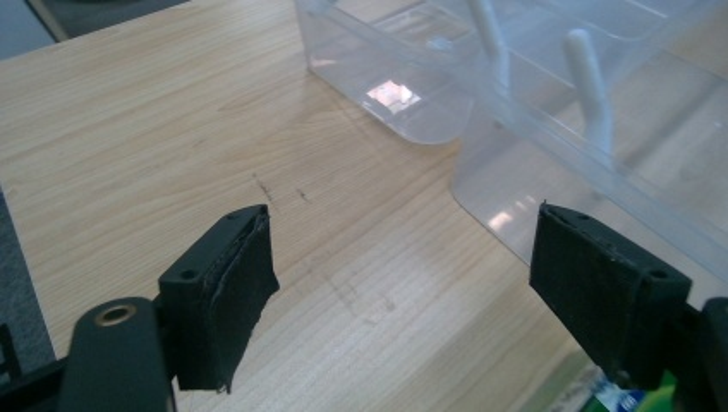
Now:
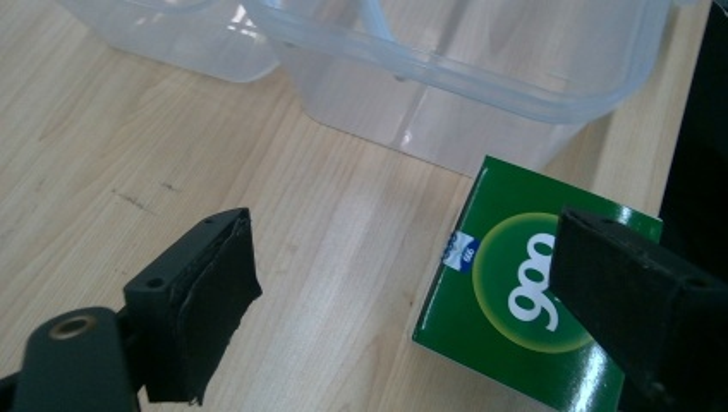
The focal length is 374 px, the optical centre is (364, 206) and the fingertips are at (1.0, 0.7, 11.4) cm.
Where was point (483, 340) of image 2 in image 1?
out of view
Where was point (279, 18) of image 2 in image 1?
[503, 95]
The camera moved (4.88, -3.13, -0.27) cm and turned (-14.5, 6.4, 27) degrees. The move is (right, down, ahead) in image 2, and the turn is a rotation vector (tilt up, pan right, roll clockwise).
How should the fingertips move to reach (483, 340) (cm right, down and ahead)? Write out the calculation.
In image 1: out of view, so can't triangulate
Depth ≈ 14.1 cm
Right of the camera = (x - centre x) × depth / focal length = (483 - 364) × 14.1 / 374 = 4.5 cm
Down from the camera = (y - centre y) × depth / focal length = (340 - 206) × 14.1 / 374 = 5.1 cm
Offset = (right, down, depth) - fingertips = (4.5, 5.1, 14.1) - (1.0, 0.7, 11.4) = (3.5, 4.4, 2.7) cm
Between the fingers? no
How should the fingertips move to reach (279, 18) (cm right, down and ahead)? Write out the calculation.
In image 1: (503, 95)
Lens distortion: small
Without the rotation = (503, 95) rotated by (14.5, -6.4, -27) degrees = (379, -60)
Disparity in x = 379 - 279 = 100 px
Pixels from centre = 379 - 364 = 15 px
Depth = (focal length × move right - pixels from centre × move ahead) / disparity = (374 × 4.88 - 15 × (-0.27)) / 100 = (1825.12 - (-4.05)) / 100 = 1829.17 / 100 = 18.3 cm
Right of the camera = (x - centre x) × depth / focal length = (279 - 364) × 18.3 / 374 = -4.2 cm
Down from the camera = (y - centre y) × depth / focal length = (18 - 206) × 18.3 / 374 = -9.2 cm
Offset = (right, down, depth) - fingertips = (-4.2, -9.2, 18.3) - (1.0, 0.7, 11.4) = (-5.2, -9.9, 6.9) cm
Between the fingers? no
